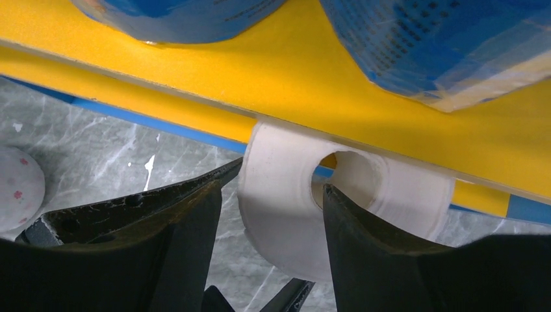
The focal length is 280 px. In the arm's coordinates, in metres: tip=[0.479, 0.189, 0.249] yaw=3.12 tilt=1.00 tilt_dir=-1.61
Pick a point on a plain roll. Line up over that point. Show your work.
Plain roll: pixel (279, 221)
Where the gripper would land: (269, 190)
Offset right in the picture ≈ 0.005 m
Offset up in the picture ≈ -0.017 m
Picture right, in the arm's axes = (cos(yaw), sin(yaw)) = (cos(3.12), sin(3.12)) = (-1.000, 0.022)
Picture up, in the arm's axes = (-sin(yaw), cos(yaw)) = (-0.022, -1.000)
Move = offset right × picture right + offset up × picture up = 0.005 × (-1.000, 0.022) + (-0.017) × (-0.022, -1.000) = (-0.005, 0.017) m
New position = tip + move = (0.479, 0.189) + (-0.005, 0.017) = (0.474, 0.206) m
Distance to move = √((-0.005)² + 0.017²) = 0.018 m
Lined up to begin with (within 0.02 m)? 0.018 < 0.02, so yes
